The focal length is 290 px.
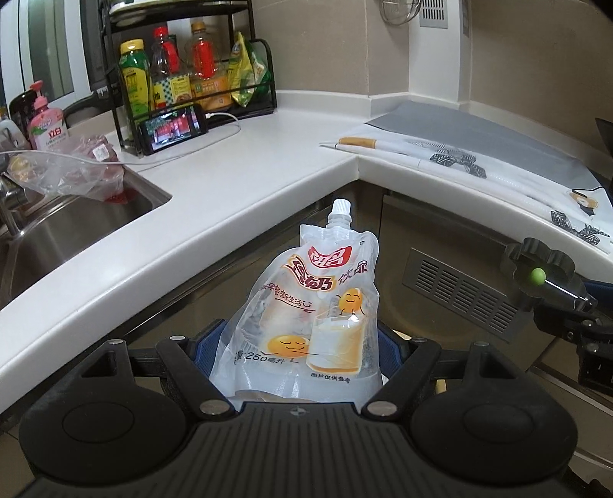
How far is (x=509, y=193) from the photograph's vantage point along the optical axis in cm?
27.3

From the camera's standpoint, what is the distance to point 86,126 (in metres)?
0.552

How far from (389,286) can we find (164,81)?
2.175ft

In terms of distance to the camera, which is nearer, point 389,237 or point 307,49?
point 389,237

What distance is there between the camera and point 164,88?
518 mm

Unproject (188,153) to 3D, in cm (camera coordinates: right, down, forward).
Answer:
(-21.3, -19.4, 48.7)

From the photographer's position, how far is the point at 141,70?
1.477 ft

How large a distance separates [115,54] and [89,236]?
1.391 ft

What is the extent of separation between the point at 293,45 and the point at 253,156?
452 mm

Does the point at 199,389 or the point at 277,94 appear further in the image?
the point at 277,94

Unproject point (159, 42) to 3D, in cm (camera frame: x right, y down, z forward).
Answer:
(-33.4, -50.3, 46.9)

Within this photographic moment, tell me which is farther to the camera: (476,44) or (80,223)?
(476,44)

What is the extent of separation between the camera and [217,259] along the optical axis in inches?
11.32

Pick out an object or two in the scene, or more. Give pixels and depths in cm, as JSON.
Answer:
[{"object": "drink pouch", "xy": [307, 318], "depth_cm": 14.2}]

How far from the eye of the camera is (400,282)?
495 mm

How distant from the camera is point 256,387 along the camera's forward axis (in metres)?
0.110

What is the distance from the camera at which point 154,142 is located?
0.532 metres

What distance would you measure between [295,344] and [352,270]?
5.9cm
